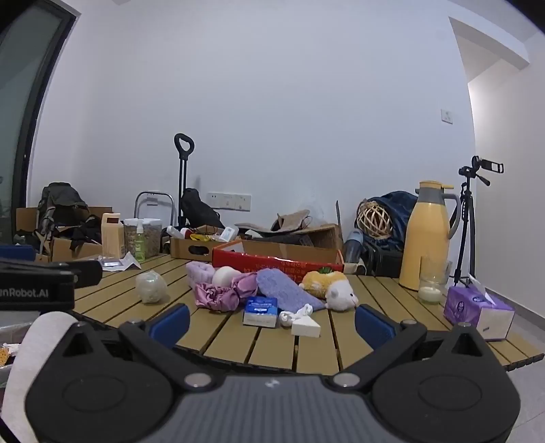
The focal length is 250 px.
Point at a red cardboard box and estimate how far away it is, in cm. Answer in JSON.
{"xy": [247, 256], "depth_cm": 61.1}
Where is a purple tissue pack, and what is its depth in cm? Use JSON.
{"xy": [466, 305], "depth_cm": 35.2}
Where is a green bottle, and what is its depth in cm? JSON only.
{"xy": [140, 240], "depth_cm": 72.1}
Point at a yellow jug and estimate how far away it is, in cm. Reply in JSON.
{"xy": [428, 235], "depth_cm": 59.0}
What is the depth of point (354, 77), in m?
1.188
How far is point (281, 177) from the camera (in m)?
1.329
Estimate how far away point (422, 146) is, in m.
1.199
